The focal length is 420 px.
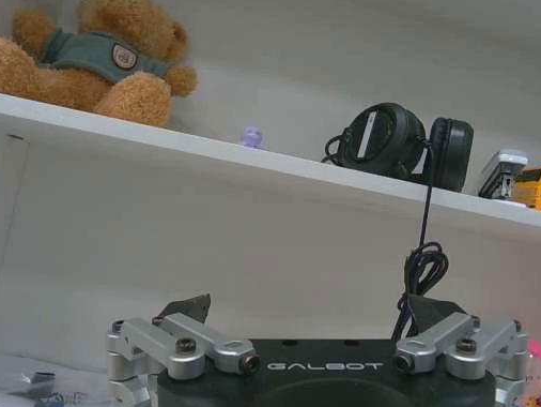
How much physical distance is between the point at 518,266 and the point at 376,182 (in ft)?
1.43

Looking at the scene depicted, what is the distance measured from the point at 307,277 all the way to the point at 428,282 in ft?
0.90

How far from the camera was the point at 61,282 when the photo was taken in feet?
2.03

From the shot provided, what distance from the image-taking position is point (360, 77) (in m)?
0.69

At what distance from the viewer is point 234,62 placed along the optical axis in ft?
2.17

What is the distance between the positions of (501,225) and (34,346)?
66.6cm

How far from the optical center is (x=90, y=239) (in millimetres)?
626

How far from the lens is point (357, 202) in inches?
22.86

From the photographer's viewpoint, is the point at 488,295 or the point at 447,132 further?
the point at 488,295

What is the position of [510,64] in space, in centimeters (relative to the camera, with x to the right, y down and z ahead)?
(42.5, -24.5, 71.6)

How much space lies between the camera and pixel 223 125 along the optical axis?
25.89 inches

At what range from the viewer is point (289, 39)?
0.67 m

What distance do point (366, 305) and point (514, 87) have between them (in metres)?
0.47

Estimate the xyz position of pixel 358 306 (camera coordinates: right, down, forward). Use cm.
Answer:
(14.3, 16.7, 66.9)

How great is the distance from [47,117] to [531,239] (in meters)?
0.66

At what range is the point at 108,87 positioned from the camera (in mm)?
512

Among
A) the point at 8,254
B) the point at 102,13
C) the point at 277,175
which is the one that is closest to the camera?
the point at 277,175

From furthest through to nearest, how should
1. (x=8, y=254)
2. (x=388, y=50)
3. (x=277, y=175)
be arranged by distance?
(x=388, y=50) > (x=8, y=254) > (x=277, y=175)

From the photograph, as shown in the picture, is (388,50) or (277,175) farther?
(388,50)

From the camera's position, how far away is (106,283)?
626 millimetres

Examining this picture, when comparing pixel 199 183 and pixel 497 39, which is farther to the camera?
pixel 497 39

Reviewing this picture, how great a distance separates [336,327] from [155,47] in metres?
0.49

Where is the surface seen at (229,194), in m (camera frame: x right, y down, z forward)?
(-0.062, -0.014, 0.649)
